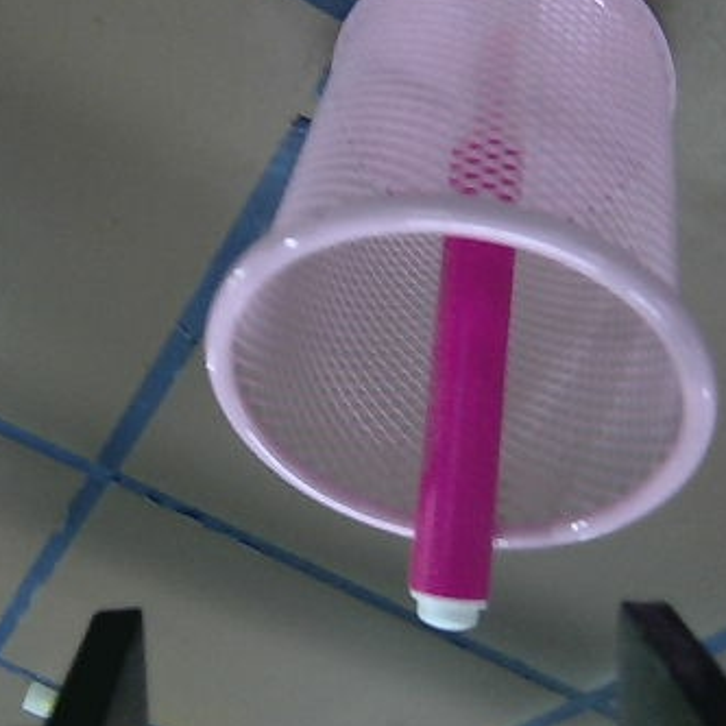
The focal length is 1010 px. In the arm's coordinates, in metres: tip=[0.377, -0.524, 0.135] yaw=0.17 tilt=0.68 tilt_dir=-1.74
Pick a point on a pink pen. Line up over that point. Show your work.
Pink pen: pixel (472, 417)
Where the gripper would land: (416, 486)
Error right in the picture ≈ 0.008 m
Error up in the picture ≈ 0.009 m
Picture right, in the arm's axes = (cos(yaw), sin(yaw)) = (cos(0.17), sin(0.17)) = (0.986, 0.169)
Picture up, in the arm's axes = (-sin(yaw), cos(yaw)) = (-0.169, 0.986)
Move = error right · picture right + error up · picture up = 0.008 · (0.986, 0.169) + 0.009 · (-0.169, 0.986) = (0.006, 0.010) m
Goal = tip + move = (0.377, -0.524) + (0.006, 0.010) = (0.383, -0.514) m
Length of the move = √(0.006² + 0.010²) = 0.012 m
Lined up before moving (within 0.02 m)? 0.012 < 0.02, so yes
